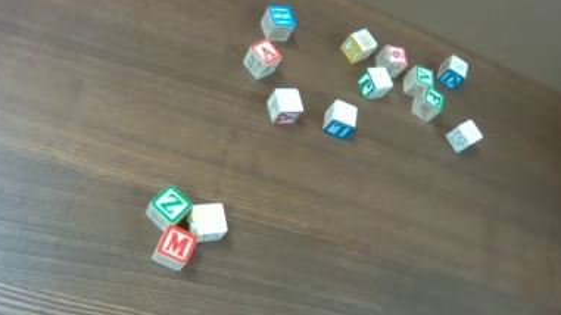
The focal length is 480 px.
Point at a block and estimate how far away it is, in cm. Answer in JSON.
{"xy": [339, 127], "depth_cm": 57.3}
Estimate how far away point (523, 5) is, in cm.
66.9
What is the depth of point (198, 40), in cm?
56.3
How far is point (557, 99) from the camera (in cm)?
79.7
